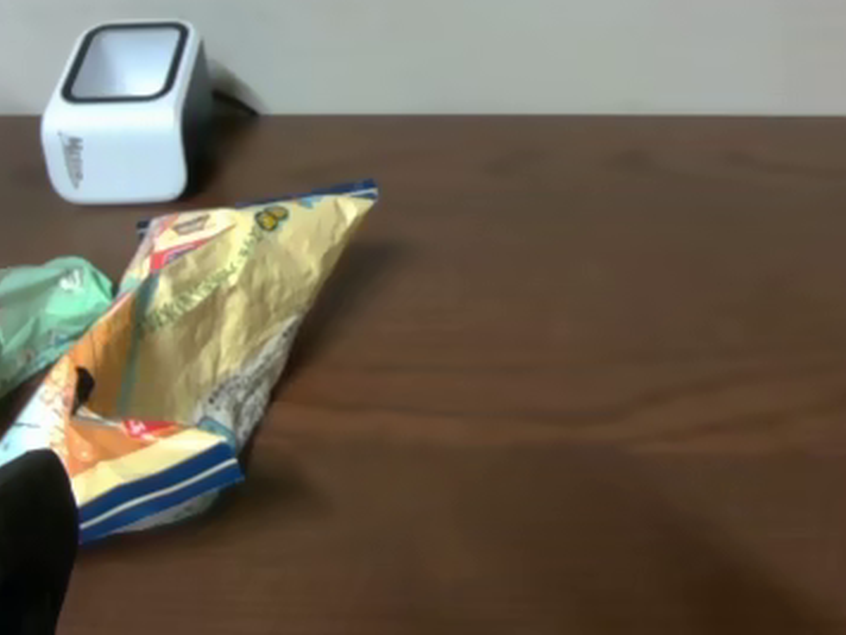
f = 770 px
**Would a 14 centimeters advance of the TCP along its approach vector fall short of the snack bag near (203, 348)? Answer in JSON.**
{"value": true}

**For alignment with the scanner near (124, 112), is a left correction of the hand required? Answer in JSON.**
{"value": true}

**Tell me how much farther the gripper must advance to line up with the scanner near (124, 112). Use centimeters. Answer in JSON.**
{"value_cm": 39.3}

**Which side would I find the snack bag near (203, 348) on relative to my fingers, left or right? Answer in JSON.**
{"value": "left"}

